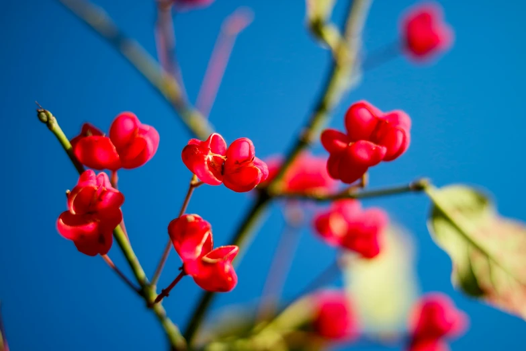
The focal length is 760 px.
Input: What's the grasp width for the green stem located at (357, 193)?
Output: 0.1 inches.
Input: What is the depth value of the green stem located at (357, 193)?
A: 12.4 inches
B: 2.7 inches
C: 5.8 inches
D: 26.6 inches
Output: C
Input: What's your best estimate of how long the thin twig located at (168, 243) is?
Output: 0.7 inches.
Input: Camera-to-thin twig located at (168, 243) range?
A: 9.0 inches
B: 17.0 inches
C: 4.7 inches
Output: C
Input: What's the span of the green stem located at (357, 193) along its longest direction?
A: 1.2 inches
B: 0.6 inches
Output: A
